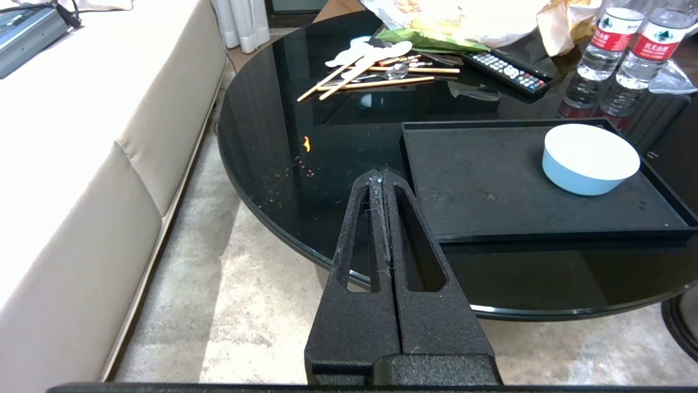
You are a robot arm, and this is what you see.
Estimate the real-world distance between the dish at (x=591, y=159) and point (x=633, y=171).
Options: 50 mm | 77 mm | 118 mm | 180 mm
50 mm
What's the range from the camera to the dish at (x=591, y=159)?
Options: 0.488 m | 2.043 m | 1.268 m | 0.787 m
0.488 m
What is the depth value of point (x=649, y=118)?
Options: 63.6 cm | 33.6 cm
63.6 cm
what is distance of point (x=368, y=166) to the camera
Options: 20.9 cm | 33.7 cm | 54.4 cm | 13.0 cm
54.4 cm
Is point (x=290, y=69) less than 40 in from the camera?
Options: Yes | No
Yes
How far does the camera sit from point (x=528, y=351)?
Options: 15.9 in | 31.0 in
31.0 in
